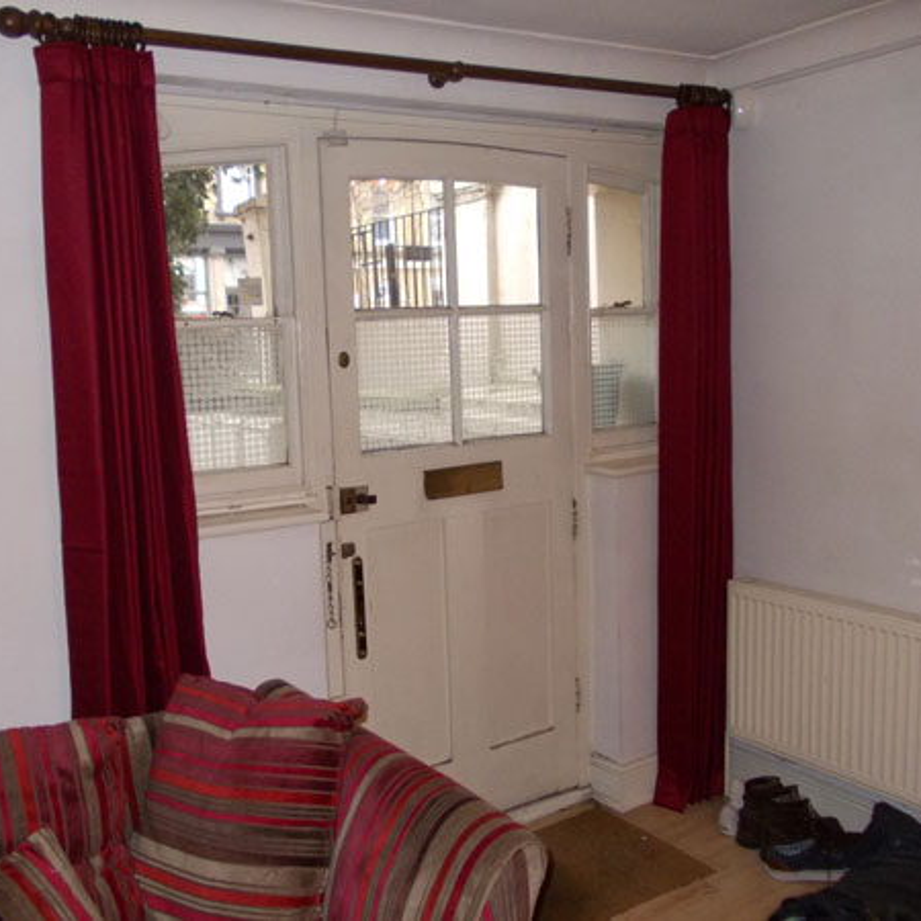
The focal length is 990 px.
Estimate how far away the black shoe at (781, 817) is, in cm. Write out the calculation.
Edges: (738, 814), (818, 814)
Physical size across the view ≈ 23.7 cm
Size in the image = 818 − 738 = 80 px
Distance from the camera = focal length × physical size / size in the image = 990 × 23.7 / 80 = 293.3 cm
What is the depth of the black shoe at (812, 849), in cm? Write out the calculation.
Edges: (774, 876), (861, 832)
Physical size across the view ≈ 28.1 cm
Size in the image = √((861 − 774)² + (876 − 832)²) = 97 px
Distance from the camera = focal length × physical size / size in the image = 990 × 28.1 / 97 = 286.8 cm
